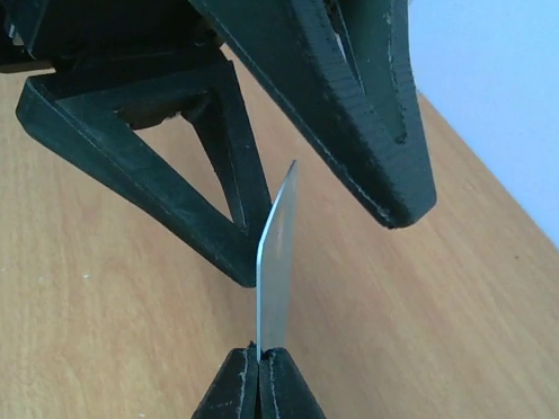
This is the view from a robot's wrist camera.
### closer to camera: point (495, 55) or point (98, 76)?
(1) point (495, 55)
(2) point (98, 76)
(2) point (98, 76)

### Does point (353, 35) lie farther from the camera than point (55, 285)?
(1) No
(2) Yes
(1) No

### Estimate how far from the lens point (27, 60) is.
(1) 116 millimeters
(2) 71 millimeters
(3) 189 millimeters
(1) 116 millimeters

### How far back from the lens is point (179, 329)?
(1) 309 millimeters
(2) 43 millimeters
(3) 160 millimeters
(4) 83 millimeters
(1) 309 millimeters

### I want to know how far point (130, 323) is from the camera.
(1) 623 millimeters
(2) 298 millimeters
(2) 298 millimeters

